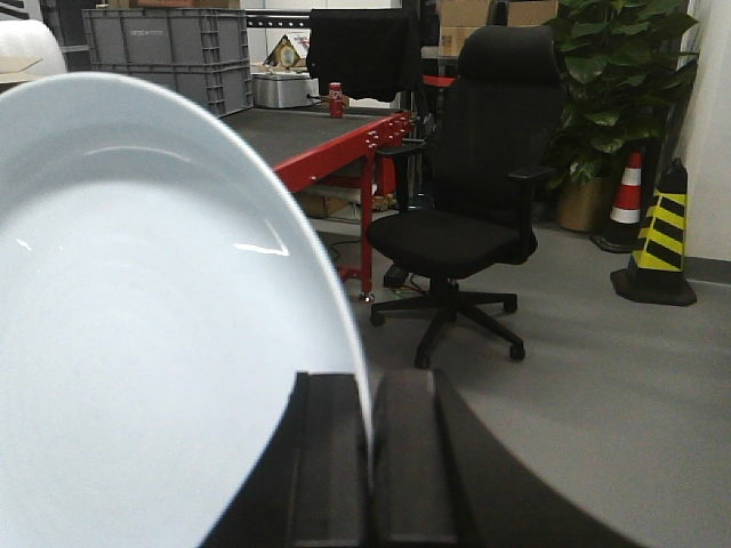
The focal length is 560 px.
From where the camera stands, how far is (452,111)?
7.072 feet

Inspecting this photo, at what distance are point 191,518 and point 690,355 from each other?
2251mm

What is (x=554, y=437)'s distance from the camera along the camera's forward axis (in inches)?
65.82

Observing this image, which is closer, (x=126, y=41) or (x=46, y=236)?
(x=46, y=236)

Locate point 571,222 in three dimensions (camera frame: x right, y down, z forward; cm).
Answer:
(113.1, -18.5, 311.7)

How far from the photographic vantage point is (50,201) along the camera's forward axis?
0.175 meters

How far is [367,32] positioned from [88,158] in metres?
2.303

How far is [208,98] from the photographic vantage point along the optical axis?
233.8 cm

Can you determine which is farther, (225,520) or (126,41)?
(126,41)

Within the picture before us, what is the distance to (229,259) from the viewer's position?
6.37 inches

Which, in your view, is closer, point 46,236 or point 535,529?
point 535,529

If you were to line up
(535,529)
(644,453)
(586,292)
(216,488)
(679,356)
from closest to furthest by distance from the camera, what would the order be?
1. (535,529)
2. (216,488)
3. (644,453)
4. (679,356)
5. (586,292)

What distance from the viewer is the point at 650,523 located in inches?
54.86

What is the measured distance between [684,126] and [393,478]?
3.119 m

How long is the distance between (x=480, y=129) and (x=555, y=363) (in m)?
0.885

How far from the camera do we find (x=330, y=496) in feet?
0.266

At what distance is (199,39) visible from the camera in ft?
7.437

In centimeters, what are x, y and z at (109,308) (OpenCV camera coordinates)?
(-7.6, 1.6, 17.0)

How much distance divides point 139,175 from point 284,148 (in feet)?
5.608

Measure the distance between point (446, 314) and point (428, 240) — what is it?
0.338 meters

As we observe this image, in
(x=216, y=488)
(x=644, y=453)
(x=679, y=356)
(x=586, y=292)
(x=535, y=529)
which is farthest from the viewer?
(x=586, y=292)

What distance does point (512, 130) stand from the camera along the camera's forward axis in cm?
201.5

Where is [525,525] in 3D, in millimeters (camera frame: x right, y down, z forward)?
(19, 32, 68)
